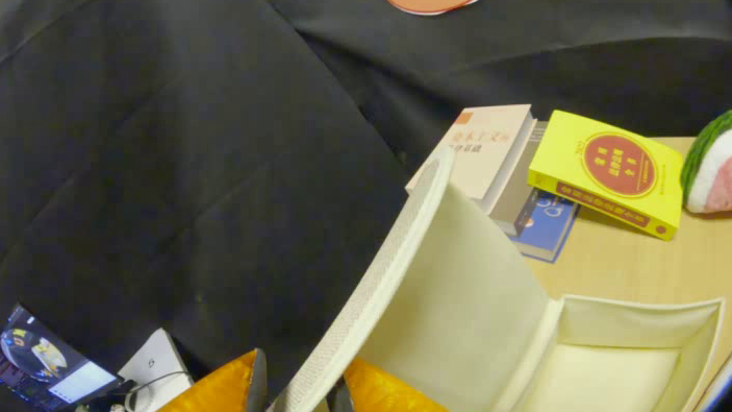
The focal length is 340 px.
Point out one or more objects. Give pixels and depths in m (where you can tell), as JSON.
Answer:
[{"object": "light wooden table", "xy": [665, 264]}, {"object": "screen", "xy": [42, 362], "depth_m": 0.362}, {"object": "yellow book", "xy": [608, 175]}, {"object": "storage box", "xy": [624, 384]}]

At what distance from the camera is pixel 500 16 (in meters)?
0.57

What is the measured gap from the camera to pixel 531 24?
21.32 inches

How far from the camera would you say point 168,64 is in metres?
0.65

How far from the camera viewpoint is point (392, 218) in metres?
1.06

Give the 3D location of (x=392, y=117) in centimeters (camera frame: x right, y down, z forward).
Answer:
(8.5, -30.1, 97.5)

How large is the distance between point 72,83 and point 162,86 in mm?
243

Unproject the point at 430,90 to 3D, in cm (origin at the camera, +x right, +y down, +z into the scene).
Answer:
(18.1, -34.2, 82.5)

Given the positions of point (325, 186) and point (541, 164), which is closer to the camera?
point (541, 164)

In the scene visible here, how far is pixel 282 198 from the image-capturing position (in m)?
0.87

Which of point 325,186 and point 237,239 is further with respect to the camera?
point 325,186

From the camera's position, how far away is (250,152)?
80.5cm

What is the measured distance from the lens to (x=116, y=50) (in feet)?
1.83

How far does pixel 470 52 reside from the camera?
683mm

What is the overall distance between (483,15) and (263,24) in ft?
1.89

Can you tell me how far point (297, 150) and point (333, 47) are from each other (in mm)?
361

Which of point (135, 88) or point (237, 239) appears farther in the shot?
point (237, 239)

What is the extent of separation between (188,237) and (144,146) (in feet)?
0.93
